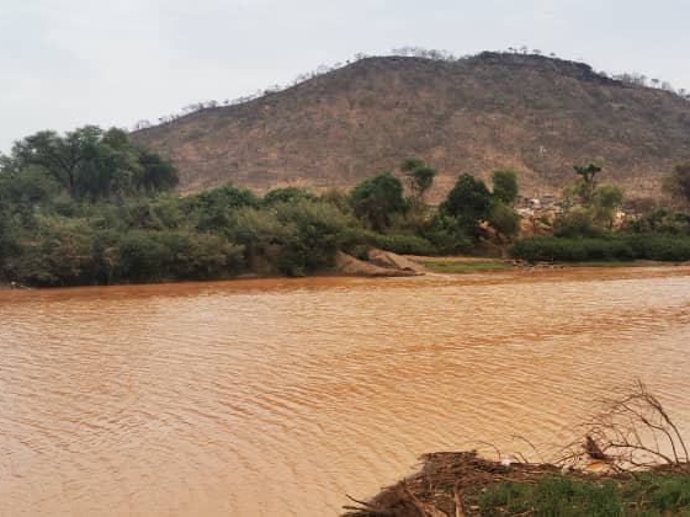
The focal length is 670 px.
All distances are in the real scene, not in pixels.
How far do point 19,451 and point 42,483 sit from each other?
1.35 m

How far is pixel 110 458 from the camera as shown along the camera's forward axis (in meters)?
8.04

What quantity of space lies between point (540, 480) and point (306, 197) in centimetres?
3535

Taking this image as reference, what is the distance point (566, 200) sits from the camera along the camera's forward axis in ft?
164

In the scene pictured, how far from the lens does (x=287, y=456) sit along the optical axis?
7778 millimetres

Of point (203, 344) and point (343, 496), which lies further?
point (203, 344)

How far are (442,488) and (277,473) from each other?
202 centimetres

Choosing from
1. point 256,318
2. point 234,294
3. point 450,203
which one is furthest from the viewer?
point 450,203

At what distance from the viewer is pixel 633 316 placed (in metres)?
18.5

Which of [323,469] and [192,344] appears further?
[192,344]

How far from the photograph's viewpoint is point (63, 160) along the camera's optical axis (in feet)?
159

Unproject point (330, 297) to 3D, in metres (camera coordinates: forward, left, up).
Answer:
(26.16, 0.51, -1.50)

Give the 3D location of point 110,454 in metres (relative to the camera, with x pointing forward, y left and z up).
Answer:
(8.17, 2.70, -2.29)

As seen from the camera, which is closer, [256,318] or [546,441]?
[546,441]

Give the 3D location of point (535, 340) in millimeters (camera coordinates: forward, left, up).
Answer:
(15155, -4428, -1909)

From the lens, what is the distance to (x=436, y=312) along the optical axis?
20.8m

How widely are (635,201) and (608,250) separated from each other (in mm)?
17723

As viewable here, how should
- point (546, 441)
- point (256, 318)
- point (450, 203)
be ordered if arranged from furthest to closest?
point (450, 203), point (256, 318), point (546, 441)

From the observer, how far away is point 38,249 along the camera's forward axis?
31.1 m

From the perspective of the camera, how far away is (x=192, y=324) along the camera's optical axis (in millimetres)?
19237

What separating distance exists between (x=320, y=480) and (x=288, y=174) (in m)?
68.3

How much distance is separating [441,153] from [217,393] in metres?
67.5

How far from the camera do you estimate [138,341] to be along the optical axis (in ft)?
54.2
